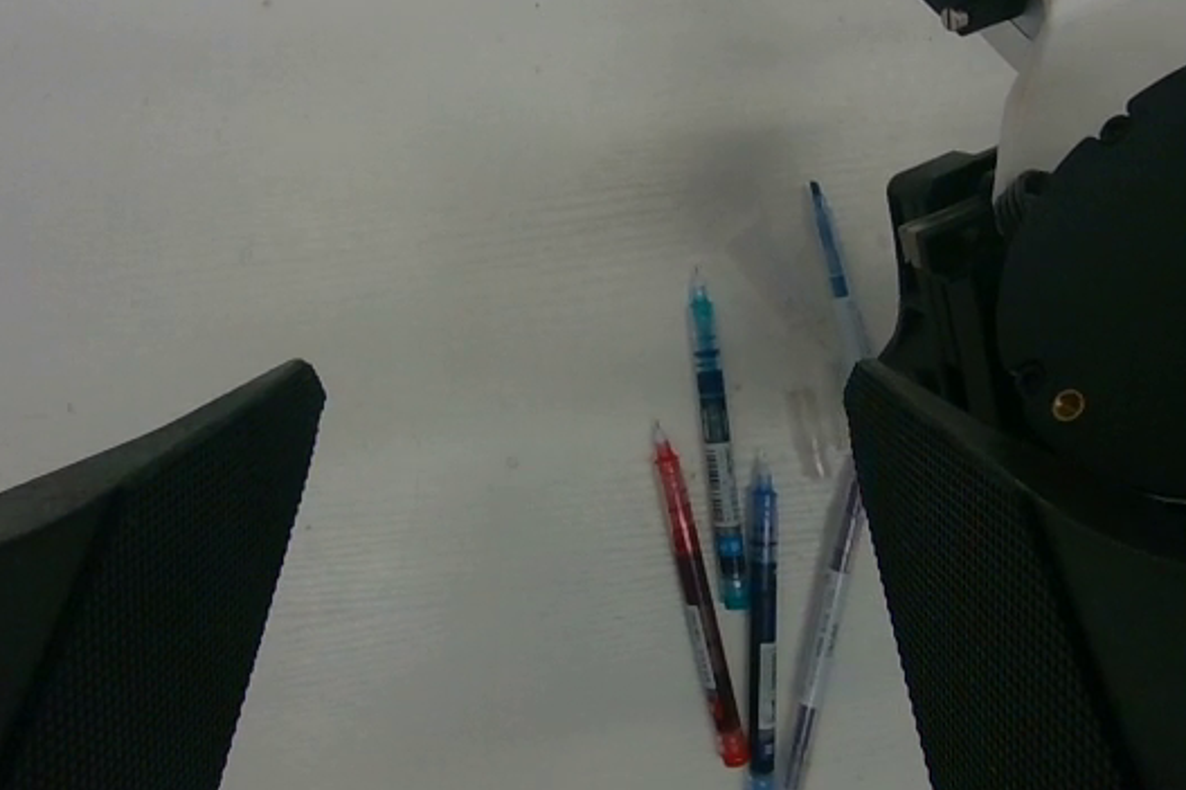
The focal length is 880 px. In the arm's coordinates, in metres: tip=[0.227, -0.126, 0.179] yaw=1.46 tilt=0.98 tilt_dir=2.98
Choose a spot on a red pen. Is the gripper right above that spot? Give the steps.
Red pen: pixel (710, 656)
Going straight down, the gripper lands at: (556, 405)
Error right in the image ≈ 0.055 m
Error up in the image ≈ -0.088 m
Image right, in the arm's axes = (cos(yaw), sin(yaw)) = (cos(1.46), sin(1.46)) = (0.111, 0.994)
Image up, in the arm's axes = (-sin(yaw), cos(yaw)) = (-0.994, 0.111)
Move = error right × image right + error up × image up = 0.055 × (0.111, 0.994) + (-0.088) × (-0.994, 0.111) = (0.094, 0.045) m
Goal = tip + move = (0.227, -0.126) + (0.094, 0.045) = (0.321, -0.081) m
Length of the move = √(0.094² + 0.045²) = 0.104 m
Lined up (within 0.02 m)? 0.104 ≥ 0.02, so no
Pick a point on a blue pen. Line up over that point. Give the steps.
Blue pen: pixel (701, 307)
Going straight down, the gripper lands at: (556, 405)
Error right in the image ≈ 0.052 m
Error up in the image ≈ 0.036 m
Image right, in the arm's axes = (cos(yaw), sin(yaw)) = (cos(1.46), sin(1.46)) = (0.111, 0.994)
Image up, in the arm's axes = (-sin(yaw), cos(yaw)) = (-0.994, 0.111)
Move = error right × image right + error up × image up = 0.052 × (0.111, 0.994) + 0.036 × (-0.994, 0.111) = (-0.030, 0.056) m
Goal = tip + move = (0.227, -0.126) + (-0.030, 0.056) = (0.197, -0.070) m
Length of the move = √((-0.030)² + 0.056²) = 0.064 m
Lined up before the move (within 0.02 m)? 0.064 ≥ 0.02, so no
